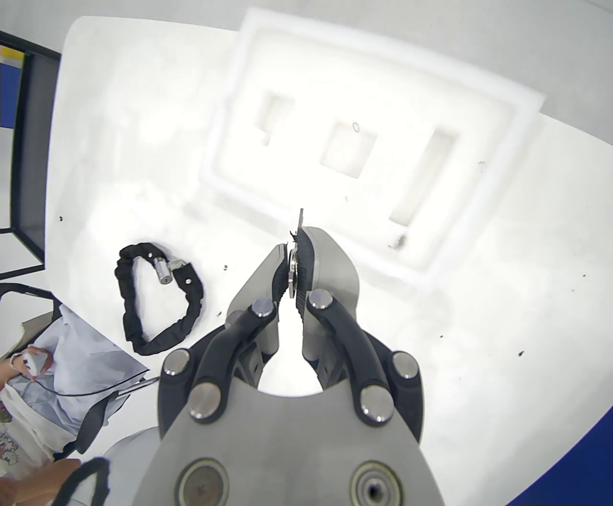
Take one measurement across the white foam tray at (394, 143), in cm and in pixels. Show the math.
Physical span ≈ 31.5 cm
Edges: (224, 95), (495, 195)
Apparent span = √((495 - 224)² + (195 - 95)²) = 289 px
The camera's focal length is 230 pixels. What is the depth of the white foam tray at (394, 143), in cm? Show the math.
Depth = focal length · physical span / apparent span = 230 · 31.5 / 289 = 25.1 cm
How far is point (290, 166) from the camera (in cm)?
26.4
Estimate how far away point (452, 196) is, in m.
0.22
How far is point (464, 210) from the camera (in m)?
0.22
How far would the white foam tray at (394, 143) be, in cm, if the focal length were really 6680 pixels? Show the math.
Depth = focal length · physical span / apparent span = 6680 · 31.5 / 289 = 728.1 cm
